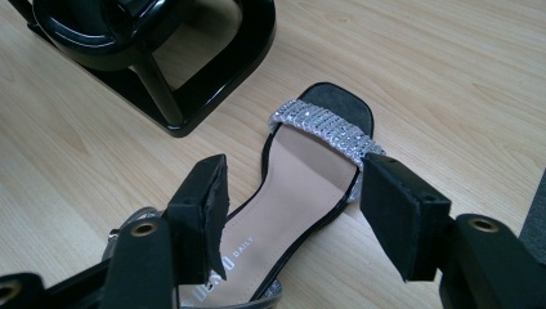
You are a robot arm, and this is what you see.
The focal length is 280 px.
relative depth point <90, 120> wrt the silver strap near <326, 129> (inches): 2.7
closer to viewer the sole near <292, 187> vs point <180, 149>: sole near <292, 187>
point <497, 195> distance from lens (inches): 8.8
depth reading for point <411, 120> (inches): 10.3
